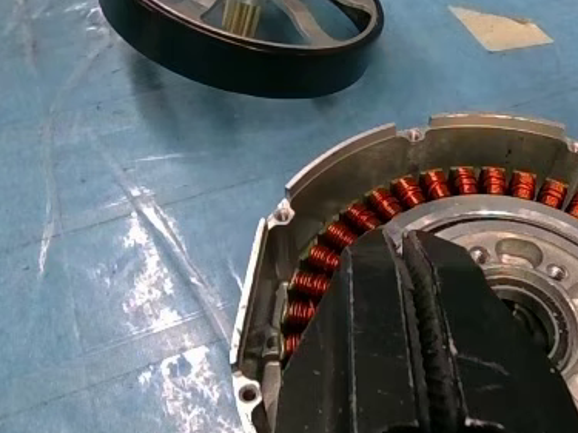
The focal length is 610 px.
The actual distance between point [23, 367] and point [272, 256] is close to 6.3 cm.
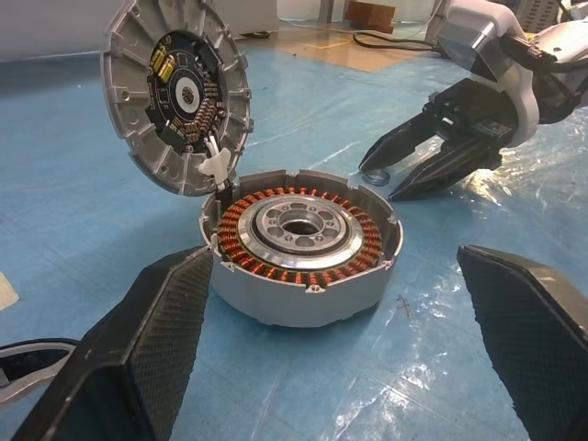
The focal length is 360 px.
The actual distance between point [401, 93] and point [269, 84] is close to 18.7 cm.
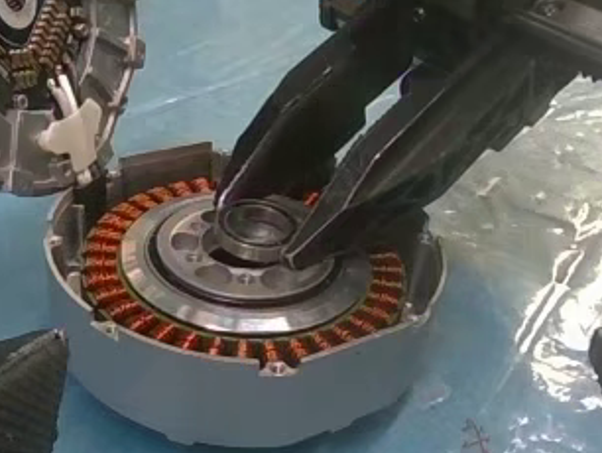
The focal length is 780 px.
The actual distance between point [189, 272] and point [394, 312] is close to 4.8 cm.
